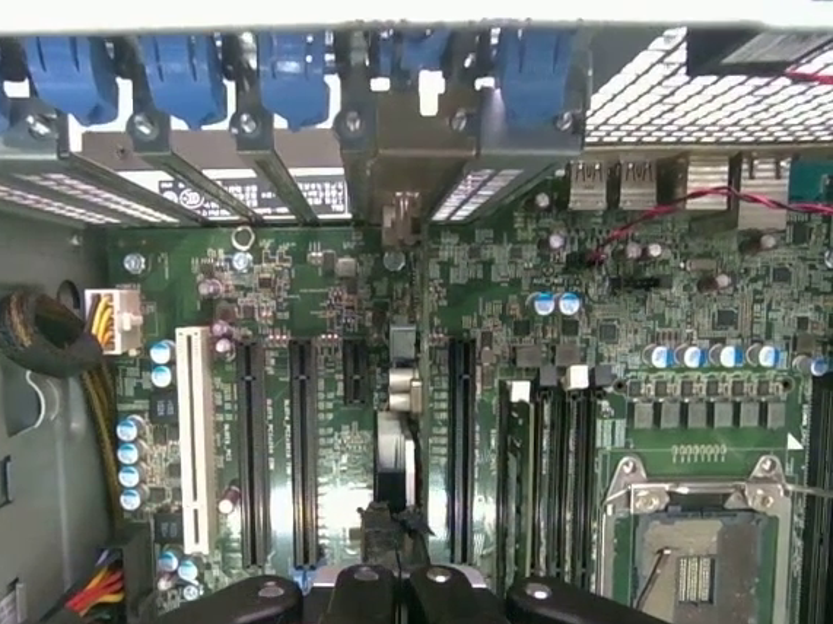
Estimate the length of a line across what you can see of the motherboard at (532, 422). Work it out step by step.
Real size ≈ 27.2 cm
Edges: (118, 395), (808, 441)
Size in the image = √((808 - 118)² + (441 - 395)²) = 692 px
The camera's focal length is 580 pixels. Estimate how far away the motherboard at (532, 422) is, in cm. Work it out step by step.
Depth = focal length · real size / size in the image = 580 · 27.2 / 692 = 22.8 cm
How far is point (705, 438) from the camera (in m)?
0.23
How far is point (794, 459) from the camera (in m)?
0.23
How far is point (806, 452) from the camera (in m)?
0.23
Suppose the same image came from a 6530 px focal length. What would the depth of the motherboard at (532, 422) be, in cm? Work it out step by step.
Depth = focal length · real size / size in the image = 6530 · 27.2 / 692 = 256.7 cm
